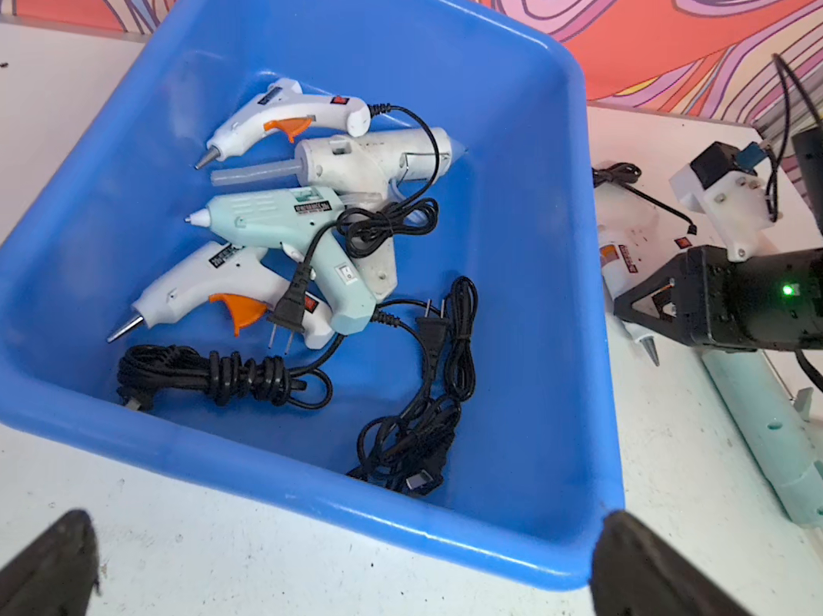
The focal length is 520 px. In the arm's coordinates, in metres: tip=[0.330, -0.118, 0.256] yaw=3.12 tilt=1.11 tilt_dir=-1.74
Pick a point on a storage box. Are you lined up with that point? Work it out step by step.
Storage box: pixel (296, 8)
Spot straight below the gripper: (224, 606)
Offset right in the image ≈ 0.002 m
Offset up in the image ≈ 0.409 m
Image right, in the arm's axes = (cos(yaw), sin(yaw)) = (cos(3.12), sin(3.12)) = (-1.000, 0.022)
Image up, in the arm's axes = (-sin(yaw), cos(yaw)) = (-0.022, -1.000)
Move = offset right × image right + offset up × image up = 0.002 × (-1.000, 0.022) + 0.409 × (-0.022, -1.000) = (-0.011, -0.409) m
Goal = tip + move = (0.330, -0.118) + (-0.011, -0.409) = (0.319, -0.527) m
Length of the move = √((-0.011)² + (-0.409)²) = 0.409 m
Lined up (within 0.02 m)? 0.409 ≥ 0.02, so no
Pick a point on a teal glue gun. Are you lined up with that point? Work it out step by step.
Teal glue gun: pixel (271, 220)
Spot straight below the gripper: (224, 606)
Offset right in the image ≈ 0.000 m
Offset up in the image ≈ 0.212 m
Image right, in the arm's axes = (cos(yaw), sin(yaw)) = (cos(3.12), sin(3.12)) = (-1.000, 0.022)
Image up, in the arm's axes = (-sin(yaw), cos(yaw)) = (-0.022, -1.000)
Move = offset right × image right + offset up × image up = 0.000 × (-1.000, 0.022) + 0.212 × (-0.022, -1.000) = (-0.005, -0.212) m
Goal = tip + move = (0.330, -0.118) + (-0.005, -0.212) = (0.325, -0.330) m
Length of the move = √((-0.005)² + (-0.212)²) = 0.212 m
Lined up (within 0.02 m)? 0.212 ≥ 0.02, so no
